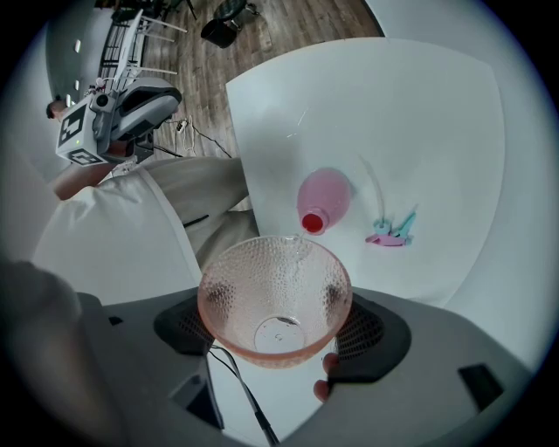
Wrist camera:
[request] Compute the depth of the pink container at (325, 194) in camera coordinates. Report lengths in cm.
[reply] 14.2 centimeters.
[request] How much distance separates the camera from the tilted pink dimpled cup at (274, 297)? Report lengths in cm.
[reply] 10.1 centimeters.
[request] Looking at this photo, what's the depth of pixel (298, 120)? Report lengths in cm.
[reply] 20.7 centimeters.
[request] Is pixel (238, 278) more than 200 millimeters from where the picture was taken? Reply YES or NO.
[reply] NO.
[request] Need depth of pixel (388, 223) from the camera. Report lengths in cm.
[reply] 20.6 centimeters.
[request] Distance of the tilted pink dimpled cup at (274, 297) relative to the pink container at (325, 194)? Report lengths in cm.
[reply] 11.7 centimeters.
